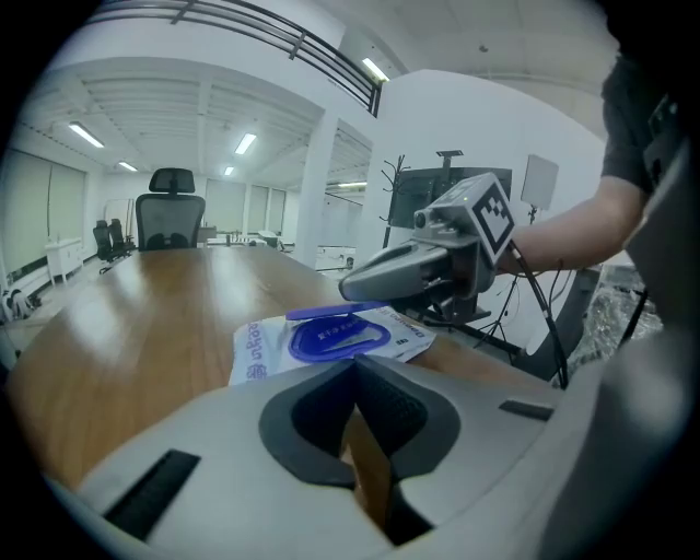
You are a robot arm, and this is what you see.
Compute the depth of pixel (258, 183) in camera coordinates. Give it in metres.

4.670m

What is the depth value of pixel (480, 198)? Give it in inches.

4.1in

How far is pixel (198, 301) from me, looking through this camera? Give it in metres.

0.214m

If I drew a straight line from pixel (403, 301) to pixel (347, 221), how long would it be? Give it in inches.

115.8in

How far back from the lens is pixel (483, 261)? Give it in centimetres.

11.7cm

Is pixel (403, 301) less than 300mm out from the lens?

yep

